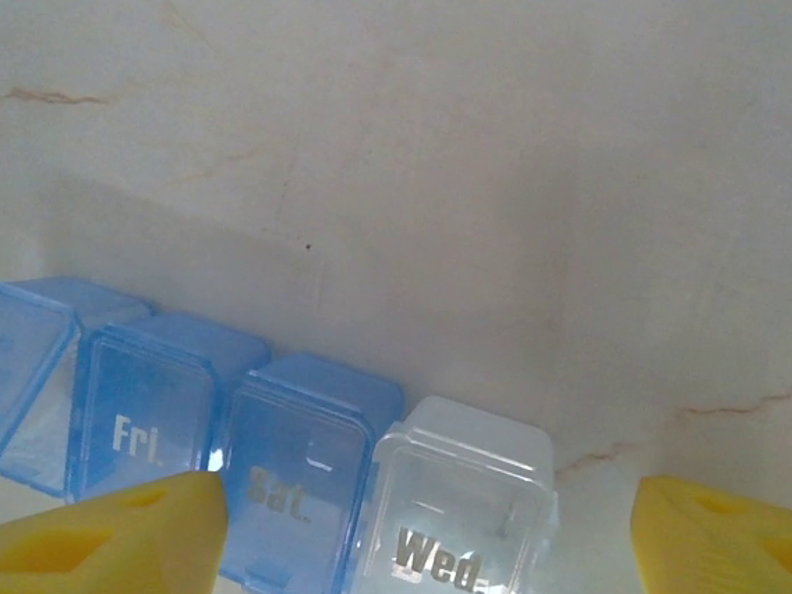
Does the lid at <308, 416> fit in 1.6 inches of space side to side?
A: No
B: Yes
B
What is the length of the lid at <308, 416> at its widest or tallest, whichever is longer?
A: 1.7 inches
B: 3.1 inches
A
